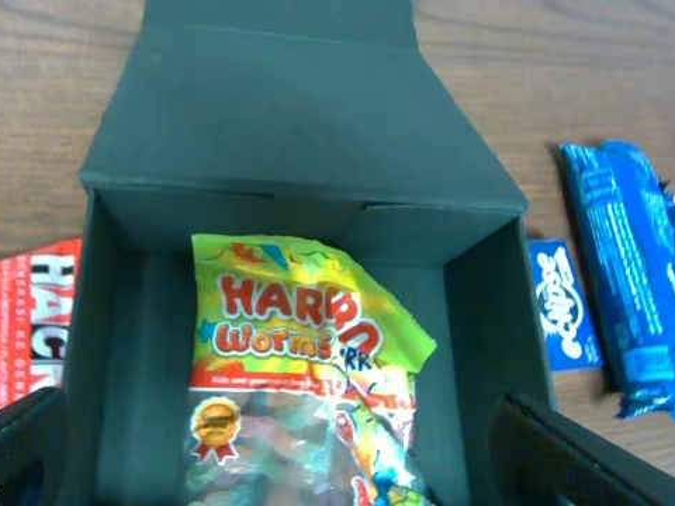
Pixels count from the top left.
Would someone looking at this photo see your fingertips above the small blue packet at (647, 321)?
No
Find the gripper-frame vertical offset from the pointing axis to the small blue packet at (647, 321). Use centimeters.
Down: 7.4 cm
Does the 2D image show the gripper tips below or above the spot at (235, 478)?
Above
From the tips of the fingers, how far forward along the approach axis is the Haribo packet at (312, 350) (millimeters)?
111 mm
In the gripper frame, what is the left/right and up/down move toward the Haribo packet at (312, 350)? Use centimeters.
Right: 1.8 cm; down: 7.1 cm
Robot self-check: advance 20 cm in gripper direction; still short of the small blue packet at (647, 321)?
No
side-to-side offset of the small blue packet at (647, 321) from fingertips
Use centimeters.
Right: 20.8 cm
